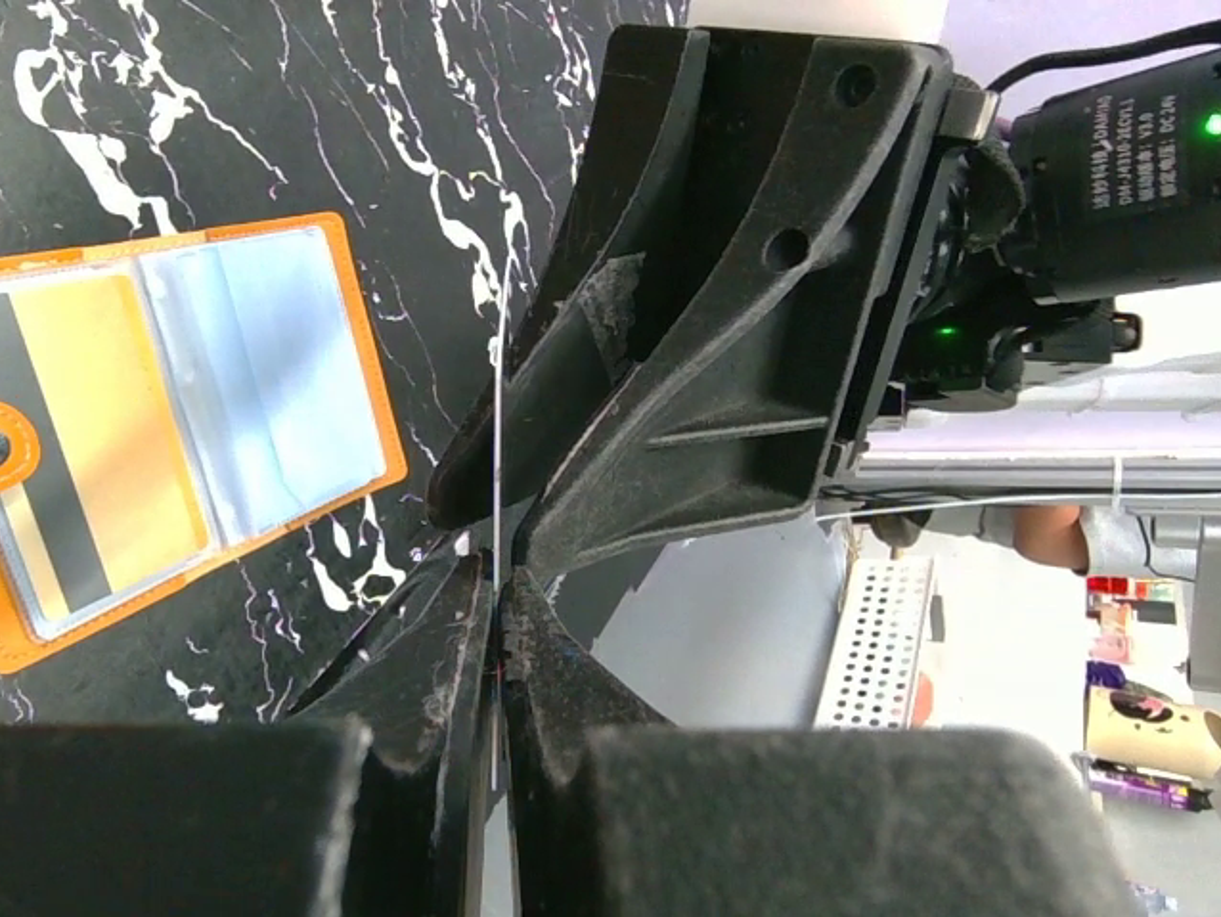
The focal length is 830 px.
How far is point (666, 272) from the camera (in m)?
0.19
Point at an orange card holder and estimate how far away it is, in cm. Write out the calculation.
Pixel: (134, 397)
Edge pixels: (67, 249), (157, 599)
Apparent span = √((157 - 67)² + (599 - 249)²) = 361 px
True span ≈ 10.4 cm
Depth = focal length × true span / apparent span = 830 × 10.4 / 361 = 23.9 cm
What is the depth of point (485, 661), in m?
0.10
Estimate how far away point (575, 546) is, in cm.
16.1
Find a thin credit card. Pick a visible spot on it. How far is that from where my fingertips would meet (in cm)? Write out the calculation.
Where the fingertips would meet: pixel (492, 566), depth ≈ 14.9 cm
Thin credit card: pixel (39, 345), depth ≈ 21.8 cm
Forward = object depth - fingertip depth = 21.8 - 14.9 = 6.9 cm
Right of the fingertips ≈ -12.2 cm
Down from the fingertips ≈ -5.0 cm
Straight-line distance = √(forward² + right² + down²) = √(6.9² + (-12.2)² + (-5.0)²) = 14.9 cm
